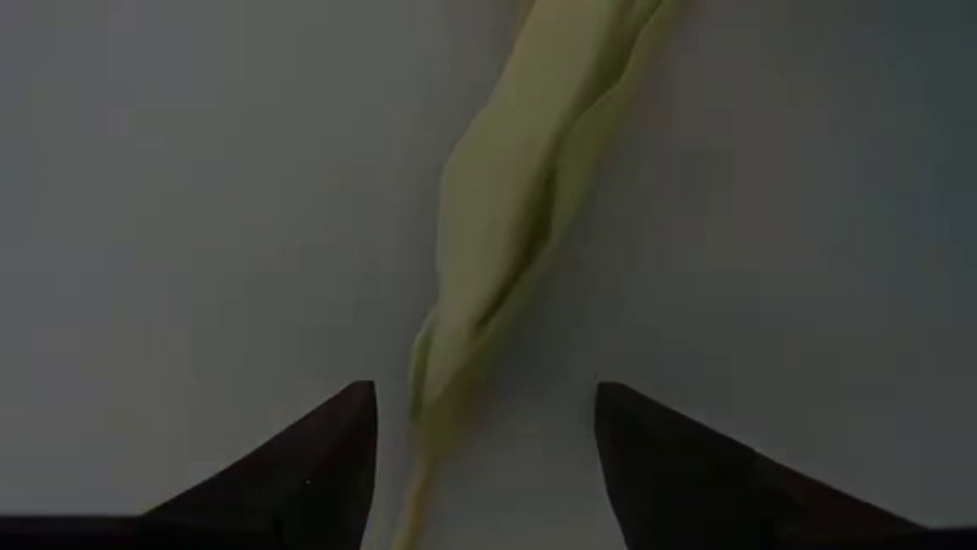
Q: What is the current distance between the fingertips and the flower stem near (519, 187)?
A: 4.2 cm
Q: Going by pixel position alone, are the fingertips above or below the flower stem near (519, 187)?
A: below
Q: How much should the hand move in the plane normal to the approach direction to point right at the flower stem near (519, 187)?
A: right: 0.4 cm, then up: 4.1 cm
